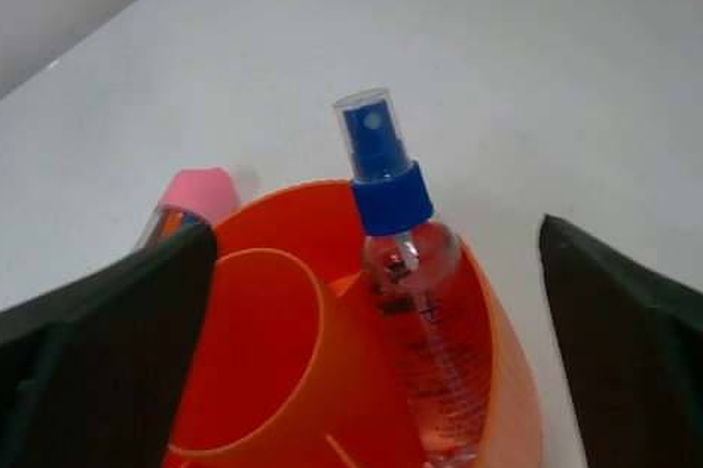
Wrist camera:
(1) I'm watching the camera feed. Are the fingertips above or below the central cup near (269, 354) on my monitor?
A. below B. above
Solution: B
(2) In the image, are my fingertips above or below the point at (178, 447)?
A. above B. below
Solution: A
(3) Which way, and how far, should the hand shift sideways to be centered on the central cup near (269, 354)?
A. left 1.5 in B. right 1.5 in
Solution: A
